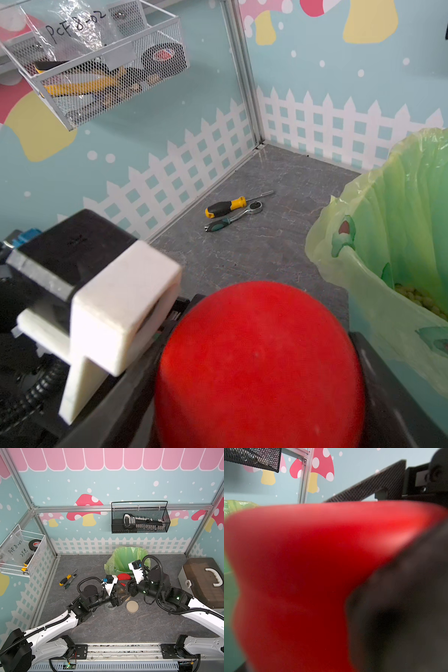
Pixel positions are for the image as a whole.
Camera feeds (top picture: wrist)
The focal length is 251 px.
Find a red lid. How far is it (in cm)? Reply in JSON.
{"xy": [261, 372], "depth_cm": 6.9}
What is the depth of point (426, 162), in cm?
27.7
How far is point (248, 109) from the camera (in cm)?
83.0
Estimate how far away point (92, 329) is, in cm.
7.7
